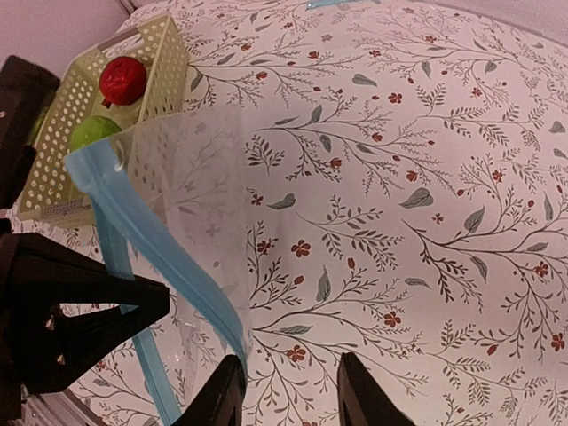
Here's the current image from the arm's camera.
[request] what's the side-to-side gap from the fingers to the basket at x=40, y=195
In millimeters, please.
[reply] left 334mm
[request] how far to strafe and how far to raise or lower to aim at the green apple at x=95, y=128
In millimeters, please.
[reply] left 229mm / up 48mm
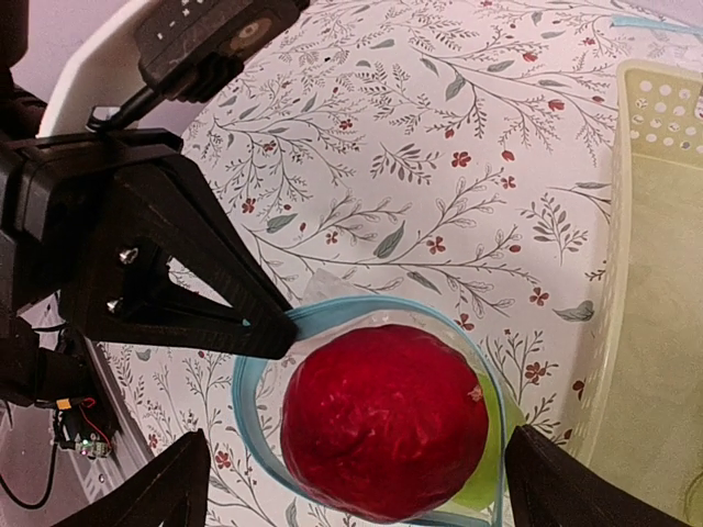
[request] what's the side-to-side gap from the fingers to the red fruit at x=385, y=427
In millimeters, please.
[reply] right 7mm
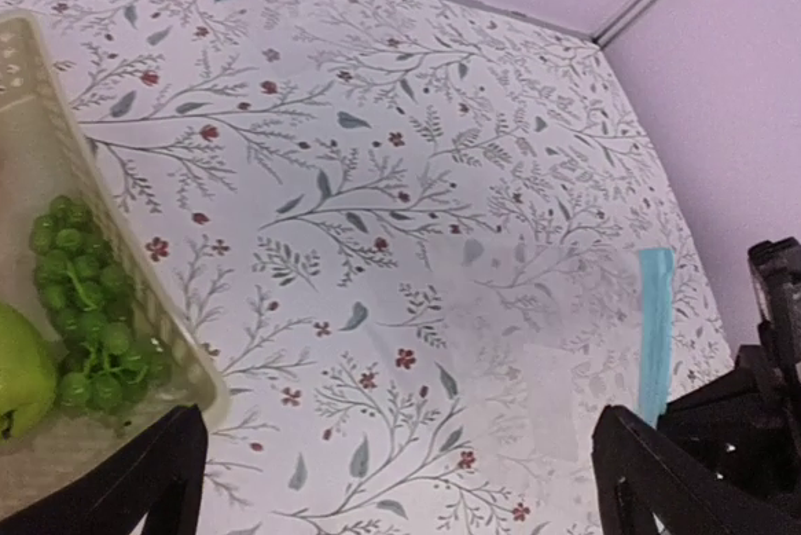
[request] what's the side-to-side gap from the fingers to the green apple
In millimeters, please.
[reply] left 185mm
